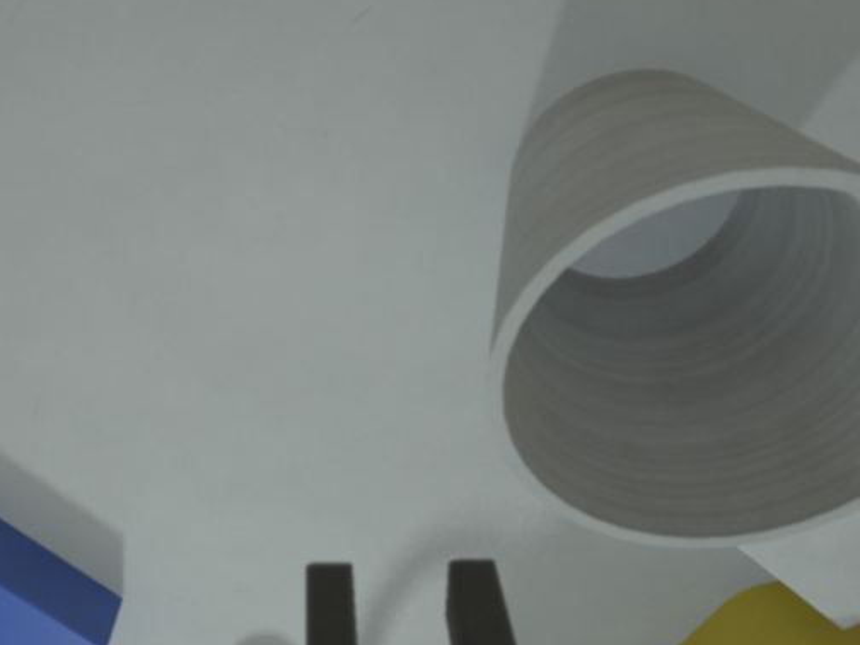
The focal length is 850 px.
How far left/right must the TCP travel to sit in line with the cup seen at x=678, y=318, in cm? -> About 7.9cm right, I think.
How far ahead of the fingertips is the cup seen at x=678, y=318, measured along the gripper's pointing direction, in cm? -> Around 9.8cm to go.
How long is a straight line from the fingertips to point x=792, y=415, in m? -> My estimate: 0.108m.
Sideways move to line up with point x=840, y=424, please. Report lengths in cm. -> Just about 9.3cm right.
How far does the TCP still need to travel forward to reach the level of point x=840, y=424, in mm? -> 51mm from the fingertips.
